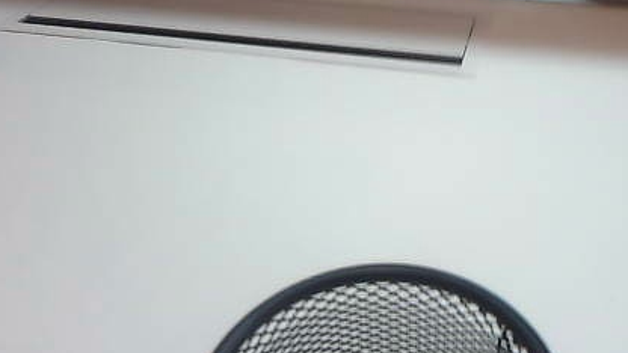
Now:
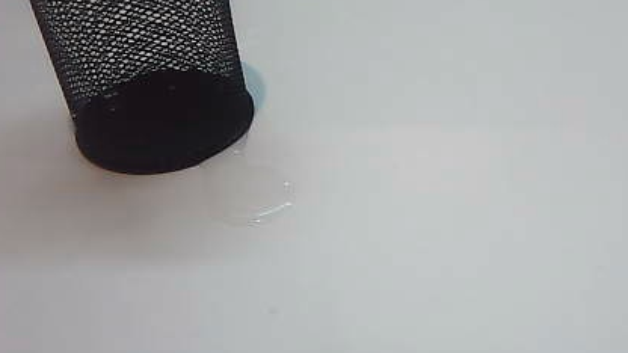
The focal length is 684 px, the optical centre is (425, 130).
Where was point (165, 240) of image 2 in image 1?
out of view
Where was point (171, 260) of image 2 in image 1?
out of view
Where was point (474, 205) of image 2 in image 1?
out of view
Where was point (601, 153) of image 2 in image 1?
out of view
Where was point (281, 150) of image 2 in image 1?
out of view
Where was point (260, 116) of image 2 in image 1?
out of view
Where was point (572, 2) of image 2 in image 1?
out of view
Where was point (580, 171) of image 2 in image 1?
out of view
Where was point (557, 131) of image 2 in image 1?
out of view
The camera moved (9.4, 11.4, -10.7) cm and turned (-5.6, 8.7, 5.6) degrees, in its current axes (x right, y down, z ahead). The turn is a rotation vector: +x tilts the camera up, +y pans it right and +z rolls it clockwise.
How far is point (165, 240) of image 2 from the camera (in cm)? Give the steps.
In image 1: out of view, so can't triangulate
Depth by eye ≈ 28.2 cm
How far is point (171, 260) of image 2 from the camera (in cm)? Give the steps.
In image 1: out of view, so can't triangulate
Depth by eye ≈ 27.3 cm
